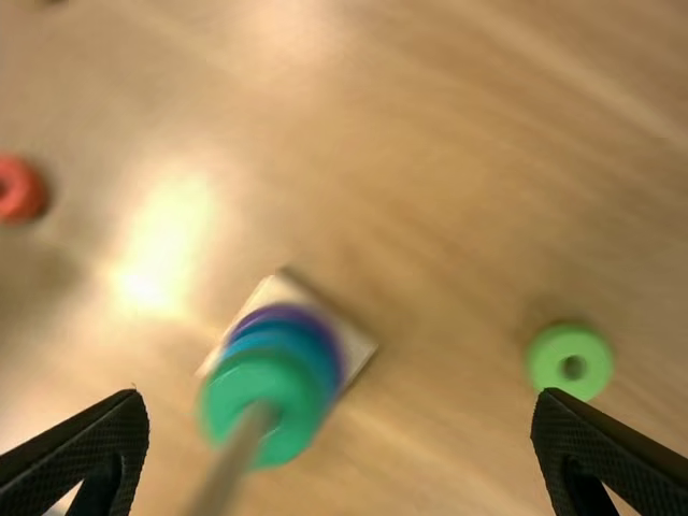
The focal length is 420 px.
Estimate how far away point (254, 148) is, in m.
0.278
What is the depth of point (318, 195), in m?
0.279
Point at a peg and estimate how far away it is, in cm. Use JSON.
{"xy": [243, 439], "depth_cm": 16.6}
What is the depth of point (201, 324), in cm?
29.1
